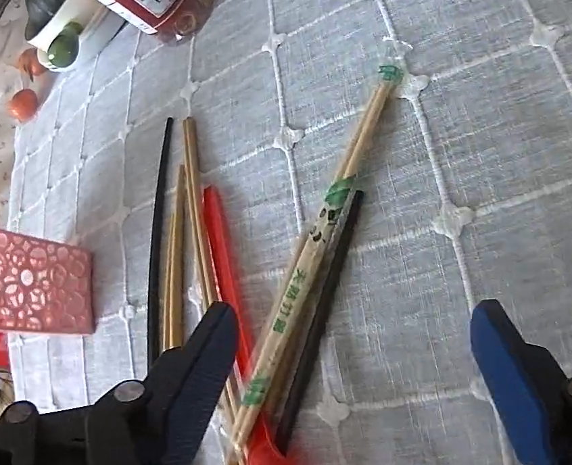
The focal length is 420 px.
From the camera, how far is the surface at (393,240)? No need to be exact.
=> Approx. 18cm
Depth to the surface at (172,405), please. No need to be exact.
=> Approx. 8cm
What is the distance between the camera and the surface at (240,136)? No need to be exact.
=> Approx. 24cm
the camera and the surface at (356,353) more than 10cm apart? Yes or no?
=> Yes
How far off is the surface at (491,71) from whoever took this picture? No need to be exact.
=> Approx. 16cm
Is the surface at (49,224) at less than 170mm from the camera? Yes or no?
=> No
